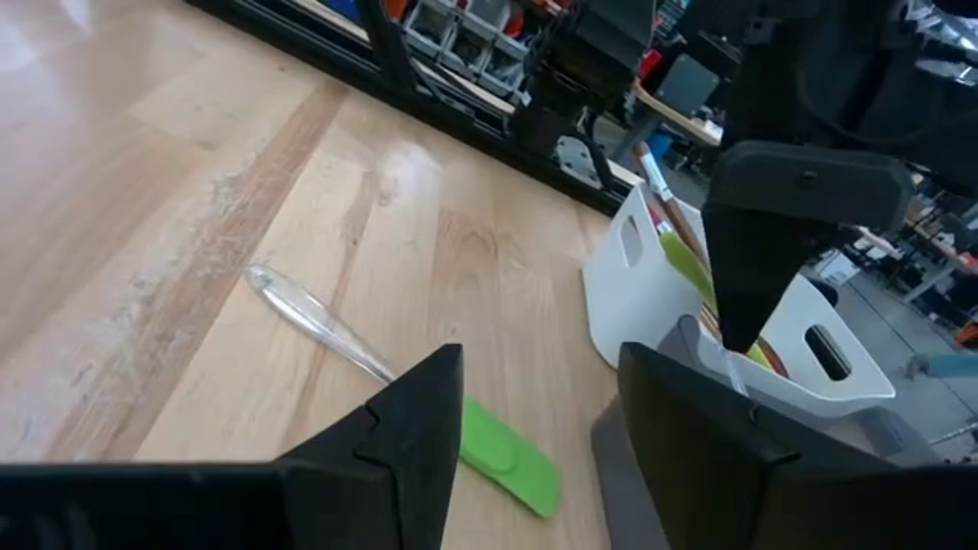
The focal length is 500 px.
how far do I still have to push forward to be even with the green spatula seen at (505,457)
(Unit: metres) 0.086 m
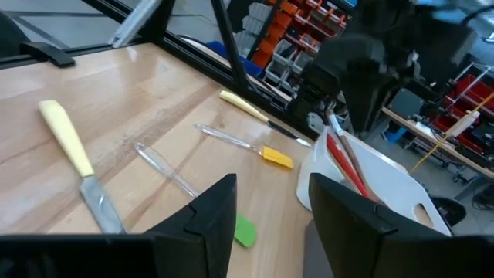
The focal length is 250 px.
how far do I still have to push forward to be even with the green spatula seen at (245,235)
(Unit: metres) 0.120 m
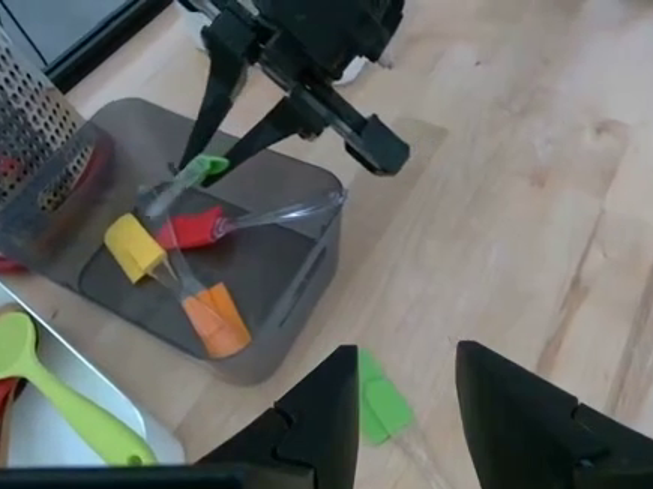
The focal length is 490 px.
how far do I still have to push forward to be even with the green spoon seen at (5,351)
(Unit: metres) 0.166 m
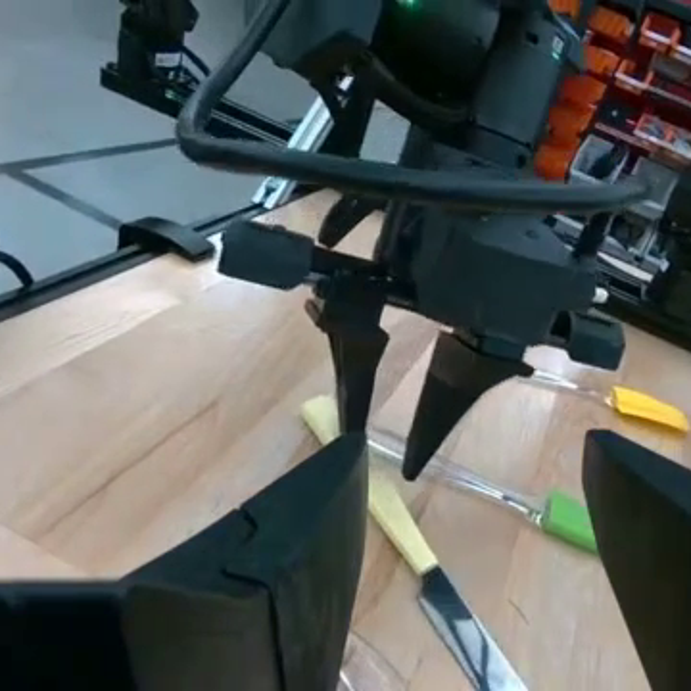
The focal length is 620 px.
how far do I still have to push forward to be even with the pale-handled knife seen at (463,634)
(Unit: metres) 0.097 m
